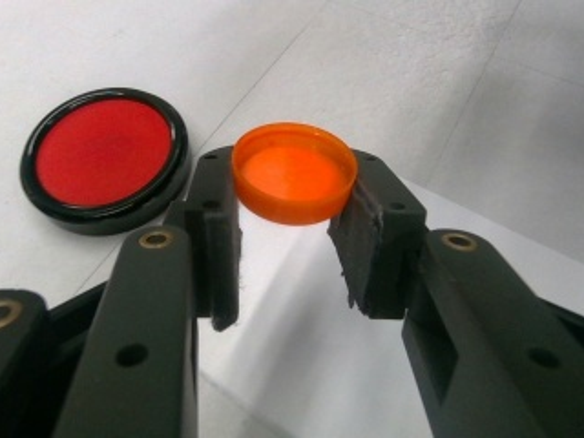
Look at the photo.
how much farther pixel (143, 225) is than pixel (407, 391) = 0.025 m
pixel (519, 269) vs the orange cap at pixel (292, 170) closest = the orange cap at pixel (292, 170)
excess range of pixel (267, 52) relative to pixel (323, 364) = 0.074 m
pixel (336, 41) range from camera = 0.214 m
depth at pixel (334, 46) = 0.211 m
